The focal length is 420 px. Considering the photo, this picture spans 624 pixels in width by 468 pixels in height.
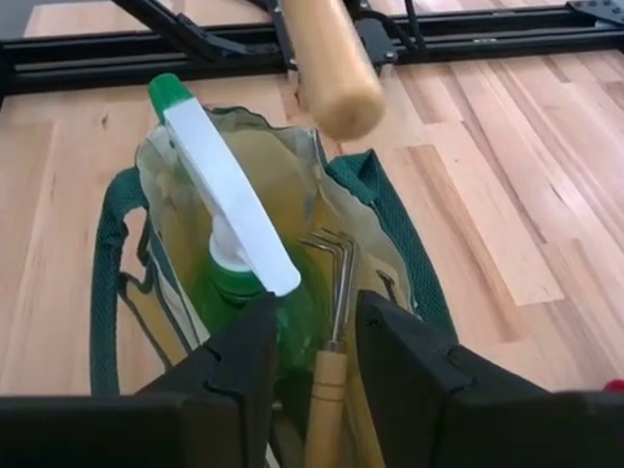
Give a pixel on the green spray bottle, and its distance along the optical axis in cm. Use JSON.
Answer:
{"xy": [234, 247], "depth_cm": 15.3}

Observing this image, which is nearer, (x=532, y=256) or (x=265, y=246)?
(x=265, y=246)

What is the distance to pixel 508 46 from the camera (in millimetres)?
517

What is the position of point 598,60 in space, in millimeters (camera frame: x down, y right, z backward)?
(-209, 344, -536)

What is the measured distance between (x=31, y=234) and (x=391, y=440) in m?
0.350

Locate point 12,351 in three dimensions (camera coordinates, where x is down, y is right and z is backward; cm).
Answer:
(8.2, -20.8, -27.4)

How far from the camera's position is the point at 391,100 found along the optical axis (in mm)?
462

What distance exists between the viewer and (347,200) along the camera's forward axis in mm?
186

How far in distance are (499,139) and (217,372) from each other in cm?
44.4

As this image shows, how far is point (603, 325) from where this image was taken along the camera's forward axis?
330 millimetres

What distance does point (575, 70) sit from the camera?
1.705 ft

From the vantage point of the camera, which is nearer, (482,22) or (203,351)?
(203,351)

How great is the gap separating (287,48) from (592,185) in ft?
1.085

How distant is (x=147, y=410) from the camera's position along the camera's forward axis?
0.110ft

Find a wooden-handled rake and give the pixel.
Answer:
(330, 341)

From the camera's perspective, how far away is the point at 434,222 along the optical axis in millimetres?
372

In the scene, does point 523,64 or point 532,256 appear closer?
point 532,256

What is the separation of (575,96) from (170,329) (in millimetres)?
509

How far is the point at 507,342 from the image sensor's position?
31.5 cm
